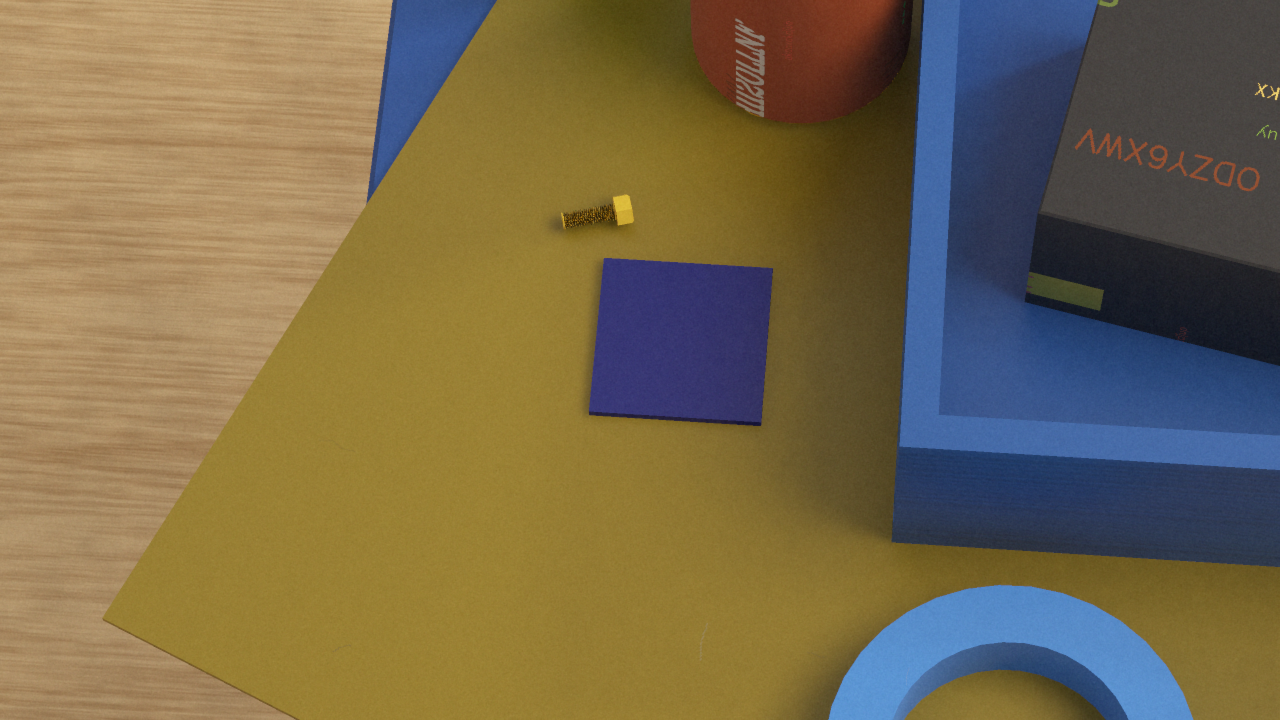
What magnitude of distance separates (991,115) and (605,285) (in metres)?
0.143

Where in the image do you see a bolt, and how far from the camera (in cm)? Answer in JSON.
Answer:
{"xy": [607, 211], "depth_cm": 121.4}

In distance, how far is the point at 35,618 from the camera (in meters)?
1.823

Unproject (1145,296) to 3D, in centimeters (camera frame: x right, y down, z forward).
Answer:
(16.1, -2.0, 116.9)

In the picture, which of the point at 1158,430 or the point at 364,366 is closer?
the point at 1158,430

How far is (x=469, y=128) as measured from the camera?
1.236 m

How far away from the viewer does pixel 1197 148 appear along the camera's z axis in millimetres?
1148

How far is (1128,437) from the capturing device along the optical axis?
3.603 feet

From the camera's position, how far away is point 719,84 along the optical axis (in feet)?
4.031

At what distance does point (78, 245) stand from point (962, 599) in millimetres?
882

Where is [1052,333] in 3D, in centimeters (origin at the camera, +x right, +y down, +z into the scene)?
(13.4, -0.9, 119.3)

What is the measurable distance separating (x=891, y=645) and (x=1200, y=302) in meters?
0.150

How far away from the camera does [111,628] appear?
1.820 meters

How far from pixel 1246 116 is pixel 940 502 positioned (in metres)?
0.156

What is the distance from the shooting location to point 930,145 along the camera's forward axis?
3.748 feet

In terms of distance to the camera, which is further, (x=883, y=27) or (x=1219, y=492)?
(x=883, y=27)

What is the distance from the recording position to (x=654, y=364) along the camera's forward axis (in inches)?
46.96
